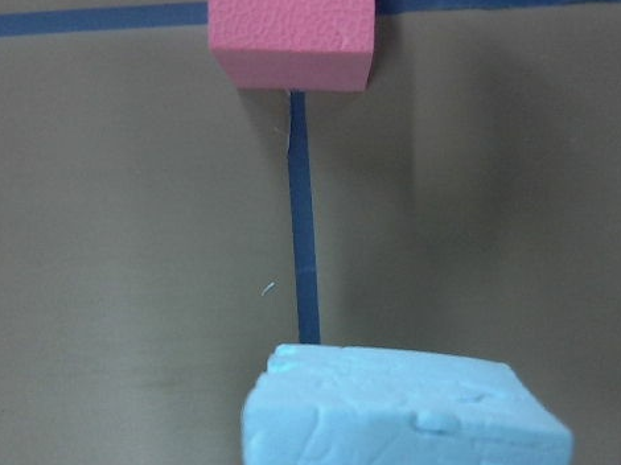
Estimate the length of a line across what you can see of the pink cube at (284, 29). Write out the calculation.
Real size ≈ 5.9 cm
Endpoints: (209, 29), (373, 29)
Size in the image = 373 - 209 = 164 px
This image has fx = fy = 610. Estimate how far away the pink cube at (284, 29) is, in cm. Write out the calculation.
Distance = focal length * real size / size in the image = 610 * 5.9 / 164 = 21.9 cm
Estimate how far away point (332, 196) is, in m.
0.284
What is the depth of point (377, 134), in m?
0.281
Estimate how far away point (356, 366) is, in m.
0.142
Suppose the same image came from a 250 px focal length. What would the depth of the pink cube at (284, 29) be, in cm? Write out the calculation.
Distance = focal length * real size / size in the image = 250 * 5.9 / 164 = 9.0 cm
